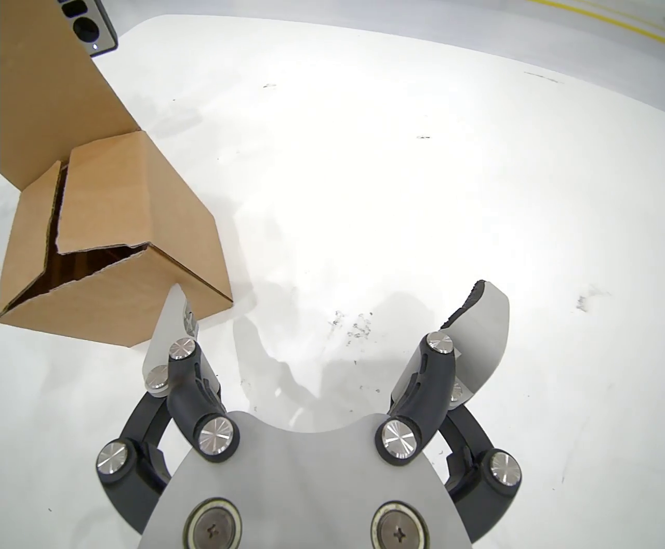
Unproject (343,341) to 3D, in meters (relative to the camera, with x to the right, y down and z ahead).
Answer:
(0.013, 0.043, 0.149)

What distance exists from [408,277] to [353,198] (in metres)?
0.073

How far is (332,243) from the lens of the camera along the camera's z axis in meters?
0.176

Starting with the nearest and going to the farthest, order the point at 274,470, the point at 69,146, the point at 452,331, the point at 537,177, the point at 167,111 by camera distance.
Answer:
the point at 274,470 < the point at 452,331 < the point at 69,146 < the point at 537,177 < the point at 167,111

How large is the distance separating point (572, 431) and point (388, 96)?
0.909 feet

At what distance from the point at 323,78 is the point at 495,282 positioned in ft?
0.835

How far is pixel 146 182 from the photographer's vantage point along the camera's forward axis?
0.364 ft

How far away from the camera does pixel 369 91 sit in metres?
0.236

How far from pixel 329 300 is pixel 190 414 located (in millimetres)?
103

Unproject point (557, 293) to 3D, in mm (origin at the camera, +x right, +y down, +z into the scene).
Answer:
(142, 14, 141)

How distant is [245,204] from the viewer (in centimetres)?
20.1

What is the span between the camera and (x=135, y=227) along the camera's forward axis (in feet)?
0.327

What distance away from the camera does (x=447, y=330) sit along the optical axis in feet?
0.257

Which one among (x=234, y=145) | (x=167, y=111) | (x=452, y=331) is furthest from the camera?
(x=167, y=111)

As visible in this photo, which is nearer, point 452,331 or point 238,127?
point 452,331

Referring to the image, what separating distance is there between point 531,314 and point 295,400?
5.69 inches

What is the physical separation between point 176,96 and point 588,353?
1.383 ft

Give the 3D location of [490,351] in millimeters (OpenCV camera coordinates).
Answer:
(50, 24, 71)

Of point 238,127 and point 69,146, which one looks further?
point 238,127

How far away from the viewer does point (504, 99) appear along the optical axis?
21.0cm

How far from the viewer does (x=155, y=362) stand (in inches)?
3.43

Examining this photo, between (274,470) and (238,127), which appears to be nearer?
(274,470)

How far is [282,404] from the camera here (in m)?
0.140
